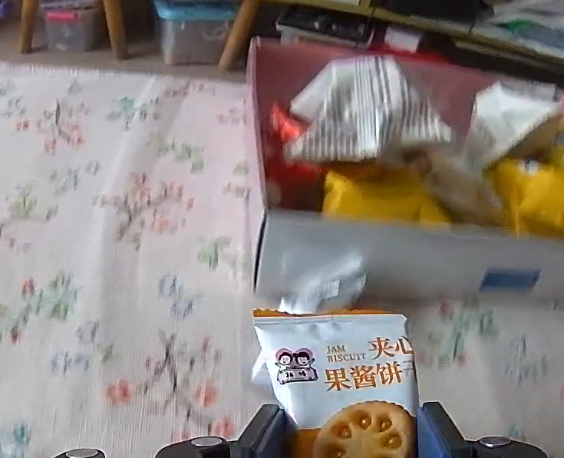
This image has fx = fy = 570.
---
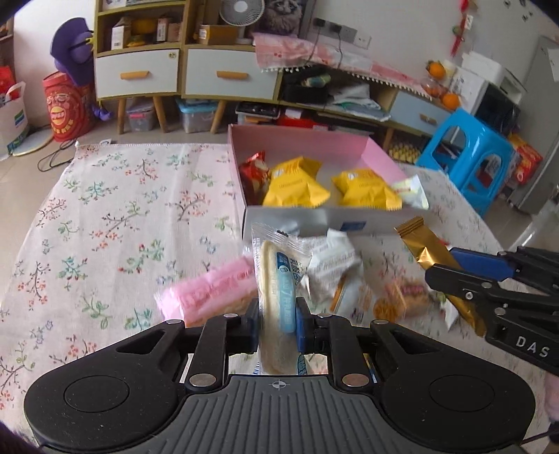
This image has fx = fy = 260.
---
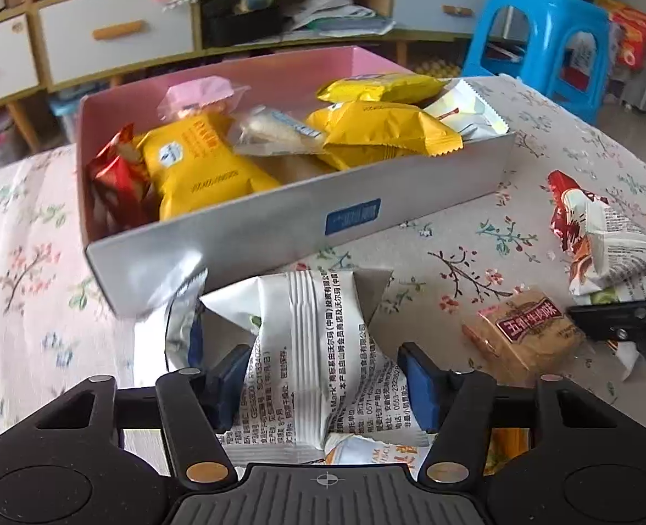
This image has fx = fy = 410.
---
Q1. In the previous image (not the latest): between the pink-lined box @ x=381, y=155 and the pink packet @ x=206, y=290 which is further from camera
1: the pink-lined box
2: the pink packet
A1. 1

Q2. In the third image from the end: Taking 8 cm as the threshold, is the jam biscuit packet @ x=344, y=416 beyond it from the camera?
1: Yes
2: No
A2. 1

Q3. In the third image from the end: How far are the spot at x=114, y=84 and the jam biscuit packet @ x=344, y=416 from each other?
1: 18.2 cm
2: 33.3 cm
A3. 2

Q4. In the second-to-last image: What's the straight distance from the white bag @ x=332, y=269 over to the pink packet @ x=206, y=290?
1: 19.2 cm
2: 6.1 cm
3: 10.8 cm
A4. 3

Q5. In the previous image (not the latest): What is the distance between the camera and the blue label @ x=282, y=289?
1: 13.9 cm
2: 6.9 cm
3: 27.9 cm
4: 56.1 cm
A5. 1

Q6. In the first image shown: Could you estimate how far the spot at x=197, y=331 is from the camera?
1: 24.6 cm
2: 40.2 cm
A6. 1

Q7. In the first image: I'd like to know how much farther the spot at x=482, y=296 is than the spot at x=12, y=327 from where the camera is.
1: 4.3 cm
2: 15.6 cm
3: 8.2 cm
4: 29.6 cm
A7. 1

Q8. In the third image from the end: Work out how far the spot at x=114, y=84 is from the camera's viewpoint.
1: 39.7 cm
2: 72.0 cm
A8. 1

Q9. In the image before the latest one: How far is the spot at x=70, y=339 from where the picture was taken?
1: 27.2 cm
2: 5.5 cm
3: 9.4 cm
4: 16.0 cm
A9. 4

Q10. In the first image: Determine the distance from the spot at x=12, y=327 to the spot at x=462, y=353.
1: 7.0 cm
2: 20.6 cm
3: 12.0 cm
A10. 2

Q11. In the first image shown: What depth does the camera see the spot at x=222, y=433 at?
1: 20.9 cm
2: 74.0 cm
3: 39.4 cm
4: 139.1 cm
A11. 1

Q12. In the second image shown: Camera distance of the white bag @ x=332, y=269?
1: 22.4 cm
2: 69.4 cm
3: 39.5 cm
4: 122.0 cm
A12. 1

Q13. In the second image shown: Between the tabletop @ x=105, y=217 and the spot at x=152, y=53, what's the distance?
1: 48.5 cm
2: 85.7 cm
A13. 2

